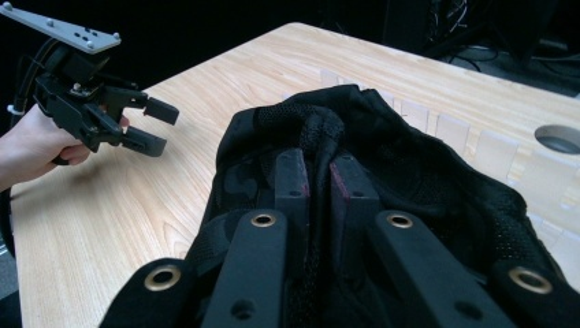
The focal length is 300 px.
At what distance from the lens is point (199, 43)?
1.073 meters

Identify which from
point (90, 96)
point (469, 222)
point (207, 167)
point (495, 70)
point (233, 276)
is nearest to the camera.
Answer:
point (233, 276)

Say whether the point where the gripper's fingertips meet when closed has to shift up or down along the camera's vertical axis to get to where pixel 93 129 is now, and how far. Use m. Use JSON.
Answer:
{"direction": "up", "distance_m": 0.041}

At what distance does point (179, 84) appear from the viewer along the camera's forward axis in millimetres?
534

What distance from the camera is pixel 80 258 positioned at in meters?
0.298

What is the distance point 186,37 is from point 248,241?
3.688 feet

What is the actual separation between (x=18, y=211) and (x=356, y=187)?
0.449 m

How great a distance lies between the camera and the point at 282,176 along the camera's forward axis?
3.40 inches

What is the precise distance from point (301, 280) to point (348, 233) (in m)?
0.019

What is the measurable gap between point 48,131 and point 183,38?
82.2 centimetres

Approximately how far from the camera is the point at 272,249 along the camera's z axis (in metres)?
0.061

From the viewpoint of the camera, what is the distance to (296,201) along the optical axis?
77mm

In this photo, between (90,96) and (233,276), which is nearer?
(233,276)

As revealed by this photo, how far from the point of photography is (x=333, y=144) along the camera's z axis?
0.109 metres

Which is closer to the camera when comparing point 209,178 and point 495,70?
point 209,178

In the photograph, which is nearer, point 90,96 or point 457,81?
point 90,96

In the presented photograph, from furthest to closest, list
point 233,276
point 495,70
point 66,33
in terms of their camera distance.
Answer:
1. point 495,70
2. point 66,33
3. point 233,276

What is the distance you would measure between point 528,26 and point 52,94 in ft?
7.093

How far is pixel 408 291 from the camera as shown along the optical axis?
5.4cm

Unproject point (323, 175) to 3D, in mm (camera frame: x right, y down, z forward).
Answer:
(11, 4, 97)

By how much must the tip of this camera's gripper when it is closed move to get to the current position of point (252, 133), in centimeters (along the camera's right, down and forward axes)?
(-2.4, -1.9, 1.2)

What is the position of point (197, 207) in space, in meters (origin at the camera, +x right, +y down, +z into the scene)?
(-0.100, 0.047, 0.324)

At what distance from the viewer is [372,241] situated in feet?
0.231

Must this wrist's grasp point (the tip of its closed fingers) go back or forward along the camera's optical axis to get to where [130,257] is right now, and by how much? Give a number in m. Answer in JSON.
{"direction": "forward", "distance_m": 0.178}

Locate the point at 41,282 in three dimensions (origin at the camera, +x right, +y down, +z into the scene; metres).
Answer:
(-0.240, 0.115, 0.286)

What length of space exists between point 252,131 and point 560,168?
250 millimetres

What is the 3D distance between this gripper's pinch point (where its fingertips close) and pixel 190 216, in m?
0.237
